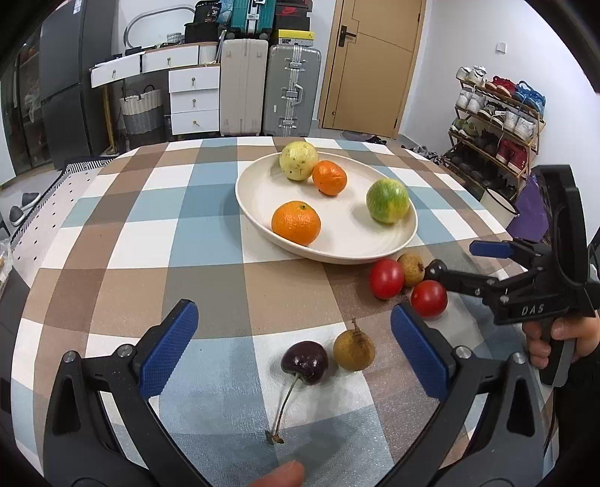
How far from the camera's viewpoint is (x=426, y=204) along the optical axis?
33.4cm

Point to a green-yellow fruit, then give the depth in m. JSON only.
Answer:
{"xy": [387, 201], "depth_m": 0.249}

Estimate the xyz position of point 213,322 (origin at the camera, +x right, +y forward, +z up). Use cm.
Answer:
(-6.2, 16.2, -6.8)

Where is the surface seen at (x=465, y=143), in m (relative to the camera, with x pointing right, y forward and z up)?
(1.468, 1.454, 0.784)

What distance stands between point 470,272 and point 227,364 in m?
0.287

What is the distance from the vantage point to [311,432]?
0.108 metres

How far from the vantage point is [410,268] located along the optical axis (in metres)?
0.196

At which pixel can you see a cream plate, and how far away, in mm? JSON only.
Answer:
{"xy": [263, 195], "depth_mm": 288}

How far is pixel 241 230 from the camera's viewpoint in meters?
0.246

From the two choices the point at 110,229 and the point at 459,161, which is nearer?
the point at 110,229

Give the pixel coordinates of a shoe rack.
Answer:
(495, 124)

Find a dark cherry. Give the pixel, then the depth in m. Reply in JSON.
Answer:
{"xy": [305, 362], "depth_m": 0.130}

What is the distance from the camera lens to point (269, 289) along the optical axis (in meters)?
0.194

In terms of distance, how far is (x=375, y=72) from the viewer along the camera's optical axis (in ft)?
6.083

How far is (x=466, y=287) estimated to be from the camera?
0.515 ft

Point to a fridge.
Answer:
(71, 75)

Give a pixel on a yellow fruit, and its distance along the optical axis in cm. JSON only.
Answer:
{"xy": [299, 156], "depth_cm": 29.5}

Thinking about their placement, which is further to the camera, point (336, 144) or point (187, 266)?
point (336, 144)

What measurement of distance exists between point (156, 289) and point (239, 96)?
5.468 ft

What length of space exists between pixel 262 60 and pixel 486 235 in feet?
5.343

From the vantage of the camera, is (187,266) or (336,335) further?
(187,266)

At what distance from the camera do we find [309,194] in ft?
0.996

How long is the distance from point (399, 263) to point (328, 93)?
2334mm
